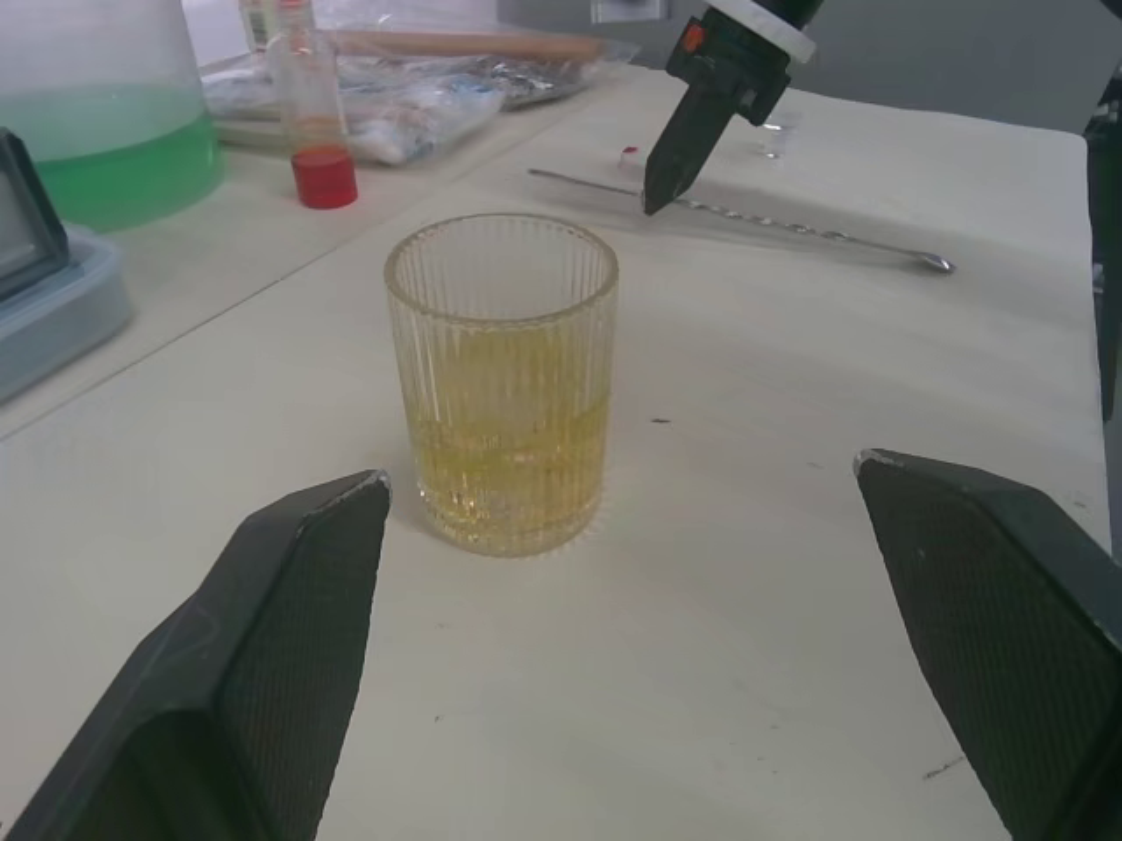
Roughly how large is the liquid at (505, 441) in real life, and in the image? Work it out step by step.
True span ≈ 6.2 cm
Endpoints: (412, 441), (605, 441)
Span in pixels = 605 - 412 = 193 px
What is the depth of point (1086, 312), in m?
0.348
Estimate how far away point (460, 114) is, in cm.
49.2
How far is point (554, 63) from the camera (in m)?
0.626
